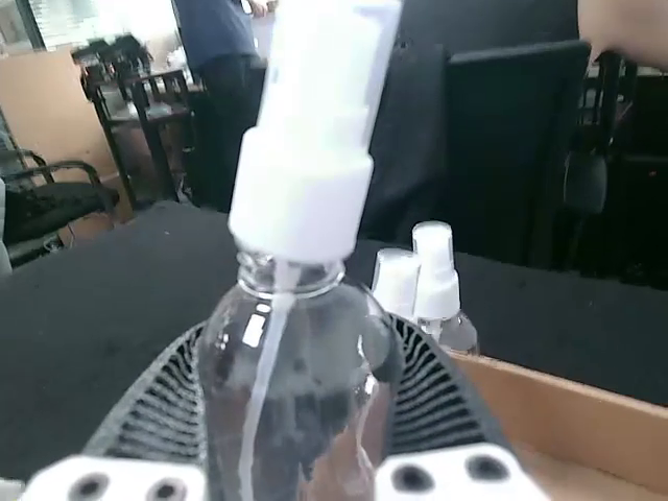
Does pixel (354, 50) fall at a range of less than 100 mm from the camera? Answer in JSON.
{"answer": true}

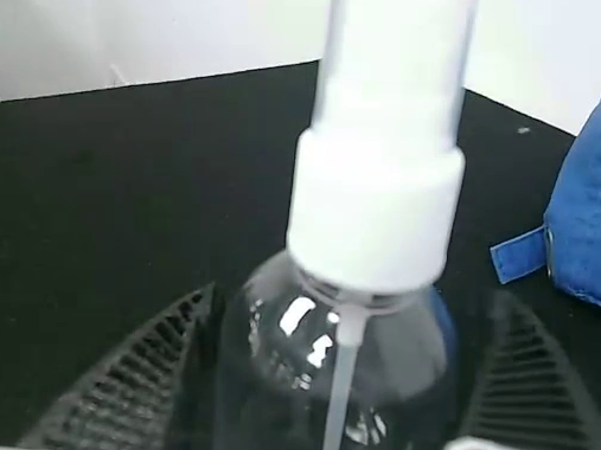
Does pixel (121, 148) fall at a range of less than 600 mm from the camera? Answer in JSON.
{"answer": true}

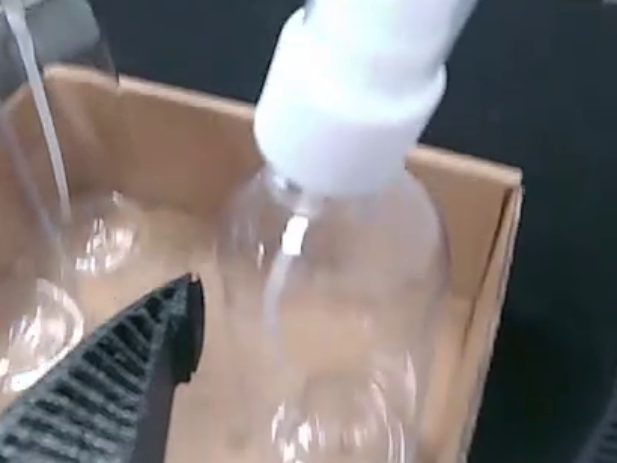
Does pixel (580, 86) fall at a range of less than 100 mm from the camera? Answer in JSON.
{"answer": false}

